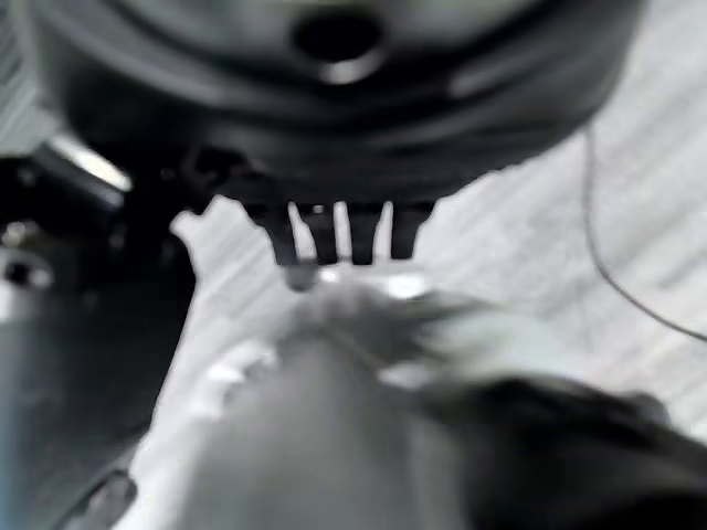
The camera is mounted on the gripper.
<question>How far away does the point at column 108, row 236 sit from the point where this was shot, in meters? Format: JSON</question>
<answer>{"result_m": 0.064}</answer>
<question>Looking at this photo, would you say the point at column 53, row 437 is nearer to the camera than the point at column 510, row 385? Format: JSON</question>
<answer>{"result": true}</answer>
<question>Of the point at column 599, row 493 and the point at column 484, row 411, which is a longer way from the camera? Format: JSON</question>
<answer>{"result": "point at column 484, row 411"}</answer>
